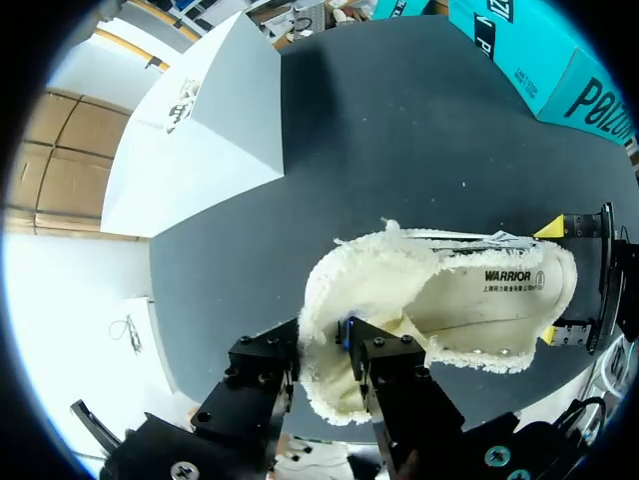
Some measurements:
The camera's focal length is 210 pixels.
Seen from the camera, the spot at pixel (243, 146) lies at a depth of 7 inches.
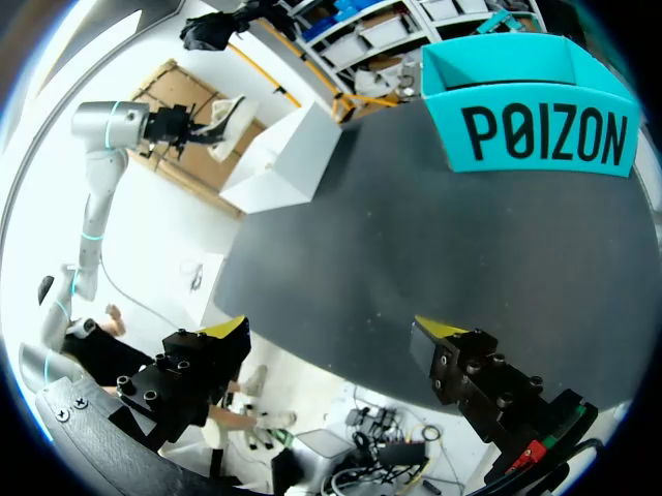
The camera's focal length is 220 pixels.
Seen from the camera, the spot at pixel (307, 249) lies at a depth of 19 inches.
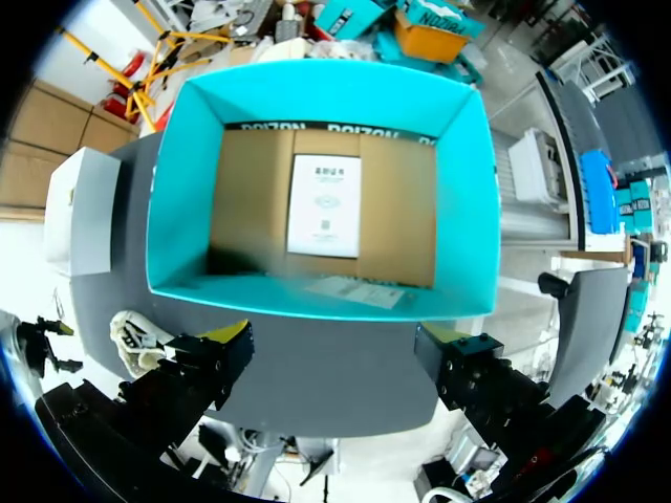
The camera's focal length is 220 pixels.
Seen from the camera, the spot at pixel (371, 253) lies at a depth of 14 inches.
